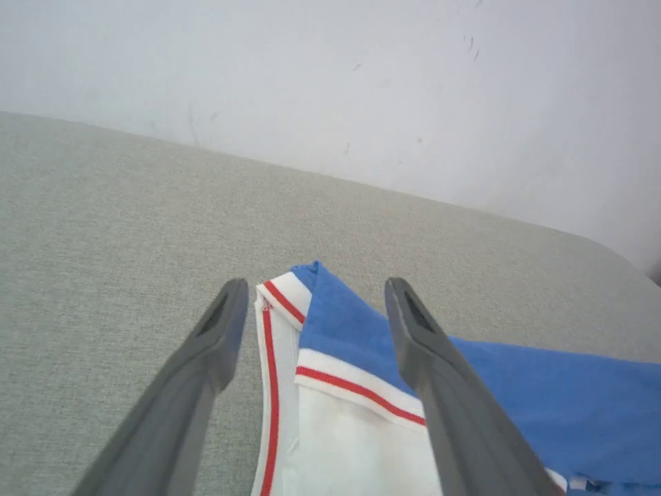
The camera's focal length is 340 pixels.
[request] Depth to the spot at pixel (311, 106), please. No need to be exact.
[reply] 58 cm.
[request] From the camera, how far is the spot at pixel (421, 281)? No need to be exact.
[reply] 32 cm.
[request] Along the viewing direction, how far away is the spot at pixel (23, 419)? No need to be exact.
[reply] 15 cm.
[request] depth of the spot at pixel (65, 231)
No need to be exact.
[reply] 24 cm.
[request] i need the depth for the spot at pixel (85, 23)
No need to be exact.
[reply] 47 cm.
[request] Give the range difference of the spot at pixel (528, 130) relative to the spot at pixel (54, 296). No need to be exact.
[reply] 44 cm.
